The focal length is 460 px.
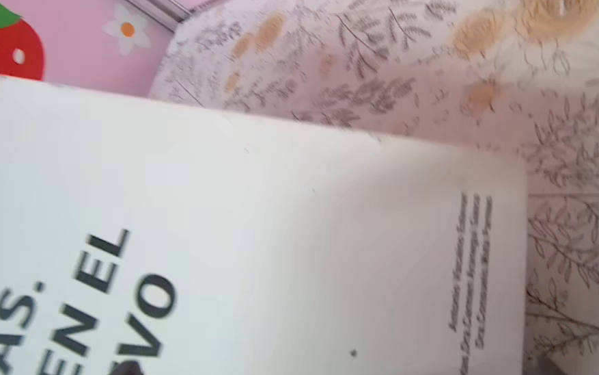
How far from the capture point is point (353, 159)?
142mm

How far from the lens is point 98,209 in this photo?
0.167 metres

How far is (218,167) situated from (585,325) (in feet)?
0.450

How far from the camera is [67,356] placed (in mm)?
156

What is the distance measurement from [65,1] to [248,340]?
578mm

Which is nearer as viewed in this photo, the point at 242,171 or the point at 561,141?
the point at 242,171

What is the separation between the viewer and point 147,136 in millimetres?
167

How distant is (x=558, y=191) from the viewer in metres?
0.181

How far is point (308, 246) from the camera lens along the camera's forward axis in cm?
14.1

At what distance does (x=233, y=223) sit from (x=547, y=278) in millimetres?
120

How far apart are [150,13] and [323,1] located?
13.67 inches

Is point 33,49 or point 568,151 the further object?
point 33,49

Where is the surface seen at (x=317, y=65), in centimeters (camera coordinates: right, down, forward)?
(1.5, -8.7, 33.8)

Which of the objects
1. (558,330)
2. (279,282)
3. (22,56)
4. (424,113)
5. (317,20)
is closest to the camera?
(279,282)

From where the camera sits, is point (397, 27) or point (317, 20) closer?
point (397, 27)

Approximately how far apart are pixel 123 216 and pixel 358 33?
215mm

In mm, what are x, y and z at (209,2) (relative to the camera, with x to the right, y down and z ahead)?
(-117, -230, 594)

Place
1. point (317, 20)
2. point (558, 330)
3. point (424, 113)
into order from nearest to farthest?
point (558, 330) < point (424, 113) < point (317, 20)

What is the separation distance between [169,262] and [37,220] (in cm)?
5.6

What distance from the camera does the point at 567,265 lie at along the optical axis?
0.170 meters

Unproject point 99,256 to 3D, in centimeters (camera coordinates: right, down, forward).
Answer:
(-6.5, 2.0, 16.2)

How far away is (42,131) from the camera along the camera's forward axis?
18.2 cm

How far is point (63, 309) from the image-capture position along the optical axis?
161 mm
